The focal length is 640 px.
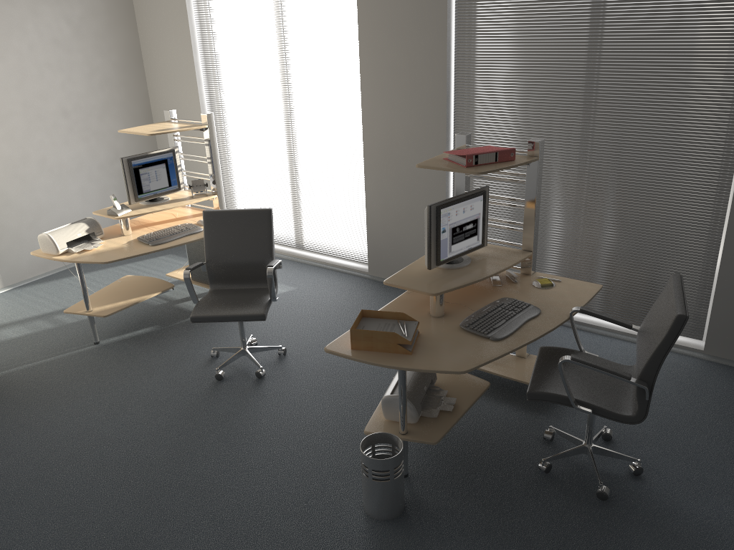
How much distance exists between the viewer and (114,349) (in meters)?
4.81

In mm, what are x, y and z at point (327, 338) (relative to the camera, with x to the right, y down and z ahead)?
(-303, 482, 4834)

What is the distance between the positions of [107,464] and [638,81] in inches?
157

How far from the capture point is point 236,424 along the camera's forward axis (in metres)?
3.87

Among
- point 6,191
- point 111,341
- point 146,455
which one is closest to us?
point 146,455

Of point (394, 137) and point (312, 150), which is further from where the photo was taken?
point (312, 150)

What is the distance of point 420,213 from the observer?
5.31 m

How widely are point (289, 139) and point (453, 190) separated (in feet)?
6.02

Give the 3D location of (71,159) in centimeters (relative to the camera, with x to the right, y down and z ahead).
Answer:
(-290, -114, 624)

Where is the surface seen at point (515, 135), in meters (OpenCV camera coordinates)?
(1.09, -1.02, 4.67)

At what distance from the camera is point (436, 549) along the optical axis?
9.58 ft

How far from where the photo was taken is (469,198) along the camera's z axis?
142 inches

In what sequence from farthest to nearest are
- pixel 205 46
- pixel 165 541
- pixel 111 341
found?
pixel 205 46, pixel 111 341, pixel 165 541

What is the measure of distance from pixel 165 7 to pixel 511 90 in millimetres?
3663

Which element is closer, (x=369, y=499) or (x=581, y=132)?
(x=369, y=499)

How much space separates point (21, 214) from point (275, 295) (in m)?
3.22

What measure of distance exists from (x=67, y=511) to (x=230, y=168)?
405 cm

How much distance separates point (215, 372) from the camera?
14.6 feet

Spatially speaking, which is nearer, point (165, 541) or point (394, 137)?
point (165, 541)

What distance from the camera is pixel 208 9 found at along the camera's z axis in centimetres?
598

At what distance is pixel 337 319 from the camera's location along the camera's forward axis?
513 cm

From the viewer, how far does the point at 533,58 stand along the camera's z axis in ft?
14.4

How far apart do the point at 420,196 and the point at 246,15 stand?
2.33m
